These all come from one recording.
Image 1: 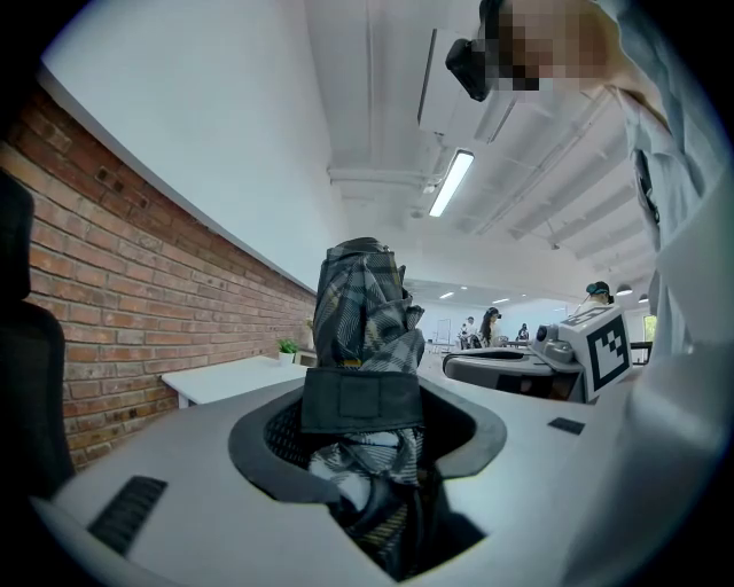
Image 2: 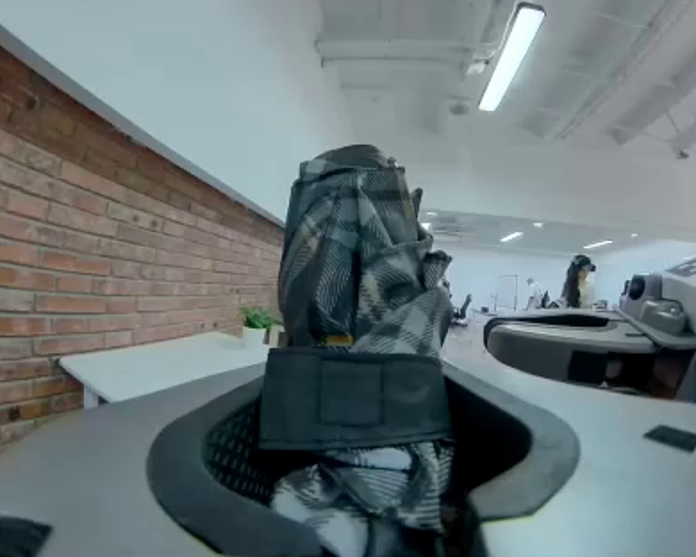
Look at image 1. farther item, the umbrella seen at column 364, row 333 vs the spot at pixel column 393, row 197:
spot at pixel column 393, row 197
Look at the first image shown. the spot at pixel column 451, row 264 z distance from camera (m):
3.6
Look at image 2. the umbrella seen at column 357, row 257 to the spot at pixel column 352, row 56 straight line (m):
2.4
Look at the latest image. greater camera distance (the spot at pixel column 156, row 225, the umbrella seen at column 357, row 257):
spot at pixel column 156, row 225
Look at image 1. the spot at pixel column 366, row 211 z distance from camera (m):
3.1
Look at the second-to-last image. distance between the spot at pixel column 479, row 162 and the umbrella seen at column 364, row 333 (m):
3.1
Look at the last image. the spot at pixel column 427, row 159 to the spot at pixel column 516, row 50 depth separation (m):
1.8
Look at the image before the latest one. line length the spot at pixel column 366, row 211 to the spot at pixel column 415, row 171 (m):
1.4
